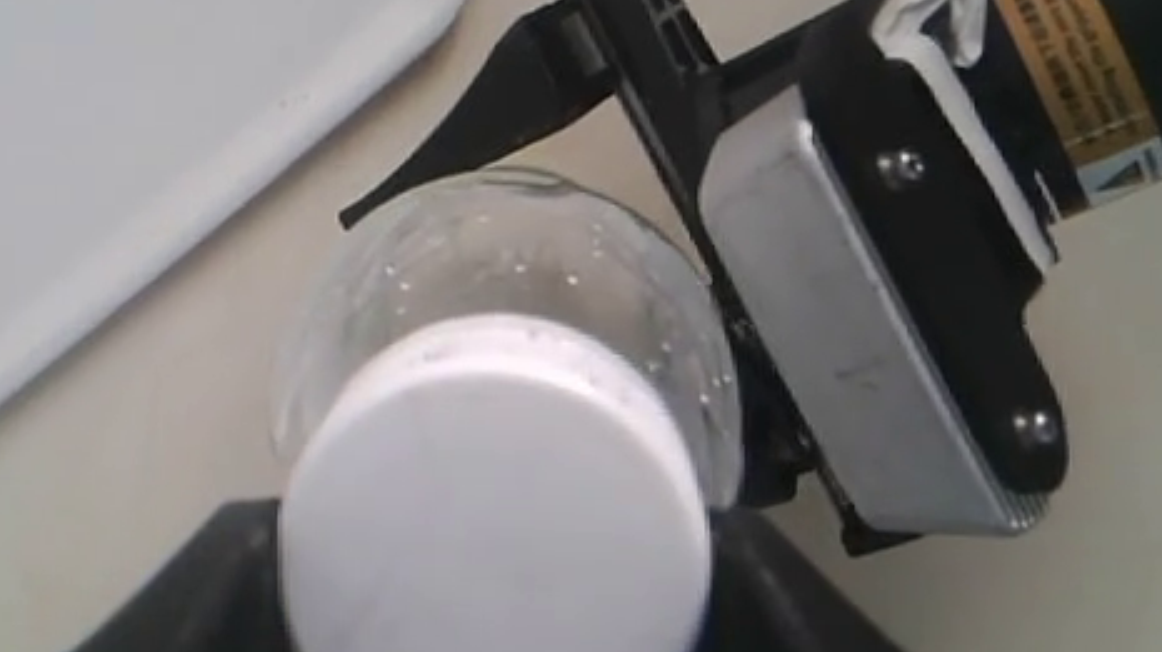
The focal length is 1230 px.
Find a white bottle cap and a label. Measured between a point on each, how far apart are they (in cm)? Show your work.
White bottle cap: pixel (498, 543), depth ~ 10.4 cm
Label: pixel (1085, 81), depth ~ 21.2 cm
Gap in the image plane ~ 11.6 cm
Depth gap = 21.2 - 10.4 = 10.8 cm
Distance = sqrt(gap in the image plane**2 + depth gap**2) = sqrt(11.6**2 + 10.8**2) = 15.8 cm
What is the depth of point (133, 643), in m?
0.090
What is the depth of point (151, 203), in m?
0.345
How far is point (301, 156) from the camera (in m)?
0.343
